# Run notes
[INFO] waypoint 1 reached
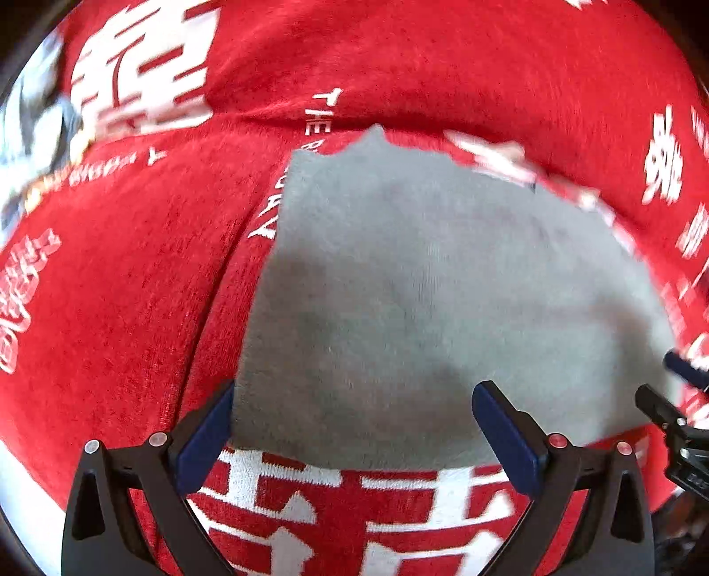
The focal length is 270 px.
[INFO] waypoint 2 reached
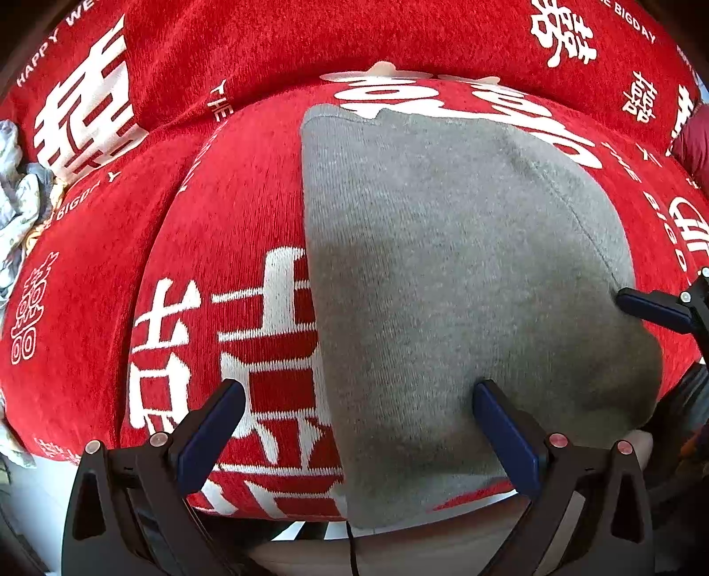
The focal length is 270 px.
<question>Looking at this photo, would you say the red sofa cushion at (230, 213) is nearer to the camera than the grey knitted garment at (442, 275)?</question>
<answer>no</answer>
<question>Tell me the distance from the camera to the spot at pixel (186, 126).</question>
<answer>32.2 centimetres</answer>
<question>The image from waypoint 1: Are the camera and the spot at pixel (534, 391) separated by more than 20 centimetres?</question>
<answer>no</answer>
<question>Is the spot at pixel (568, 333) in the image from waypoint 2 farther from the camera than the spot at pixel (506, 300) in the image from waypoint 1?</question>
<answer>no</answer>
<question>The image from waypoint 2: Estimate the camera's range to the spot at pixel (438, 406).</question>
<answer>9.8 centimetres</answer>
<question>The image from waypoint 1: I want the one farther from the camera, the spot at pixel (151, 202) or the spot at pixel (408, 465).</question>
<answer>the spot at pixel (151, 202)</answer>
